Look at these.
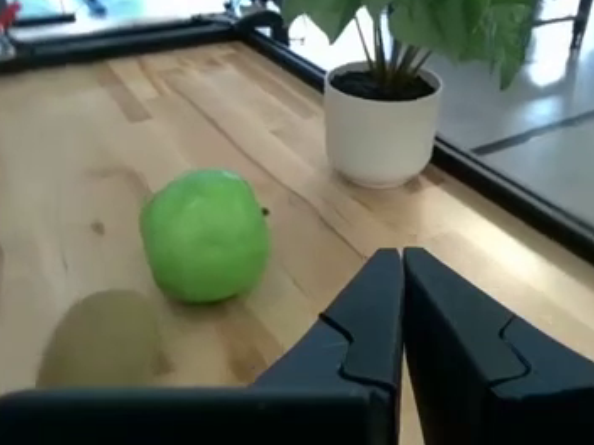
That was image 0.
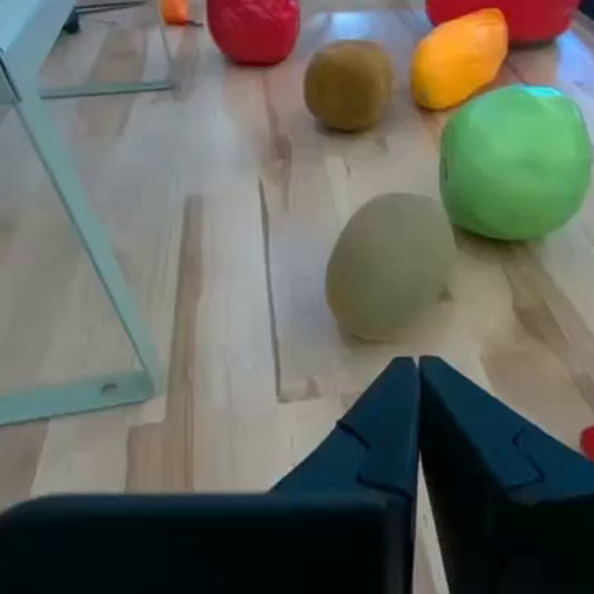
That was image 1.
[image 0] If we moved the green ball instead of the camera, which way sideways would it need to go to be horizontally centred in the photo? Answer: right
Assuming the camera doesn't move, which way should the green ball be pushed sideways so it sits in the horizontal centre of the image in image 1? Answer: left
